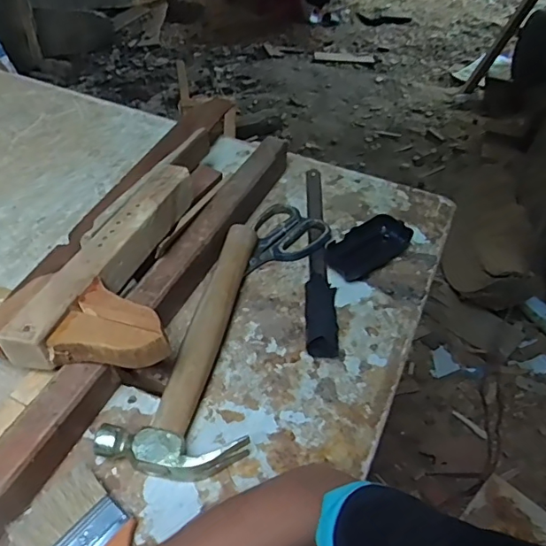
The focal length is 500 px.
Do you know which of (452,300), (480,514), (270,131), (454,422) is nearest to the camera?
(480,514)

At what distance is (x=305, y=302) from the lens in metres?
0.55

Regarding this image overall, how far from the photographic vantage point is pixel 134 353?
396 millimetres

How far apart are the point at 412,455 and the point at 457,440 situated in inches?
5.33

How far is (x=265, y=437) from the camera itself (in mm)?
440

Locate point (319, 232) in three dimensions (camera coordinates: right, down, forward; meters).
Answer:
(0.057, -0.050, 0.630)

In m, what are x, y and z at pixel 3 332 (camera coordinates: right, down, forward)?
(-0.224, 0.049, 0.405)

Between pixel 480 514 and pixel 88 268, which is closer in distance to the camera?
pixel 88 268

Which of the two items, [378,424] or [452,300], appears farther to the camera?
[452,300]

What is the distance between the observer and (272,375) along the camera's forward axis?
487mm

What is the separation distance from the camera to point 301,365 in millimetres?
497

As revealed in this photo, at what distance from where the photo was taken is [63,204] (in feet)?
2.13

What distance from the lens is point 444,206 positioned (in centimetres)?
69.9

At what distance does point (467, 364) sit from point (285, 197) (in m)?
1.00

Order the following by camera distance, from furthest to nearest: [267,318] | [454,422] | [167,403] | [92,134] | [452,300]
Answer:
[452,300]
[454,422]
[92,134]
[267,318]
[167,403]

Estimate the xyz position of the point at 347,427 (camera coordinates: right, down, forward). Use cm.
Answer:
(6.7, 14.1, 45.4)

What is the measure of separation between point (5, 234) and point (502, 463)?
121.2 cm

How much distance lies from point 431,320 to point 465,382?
197 mm

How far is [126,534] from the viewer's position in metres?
0.36

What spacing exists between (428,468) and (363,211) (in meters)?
0.81

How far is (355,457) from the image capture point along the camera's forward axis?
0.44 metres

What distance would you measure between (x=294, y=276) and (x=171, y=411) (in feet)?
0.74

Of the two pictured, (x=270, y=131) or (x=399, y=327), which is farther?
(x=270, y=131)
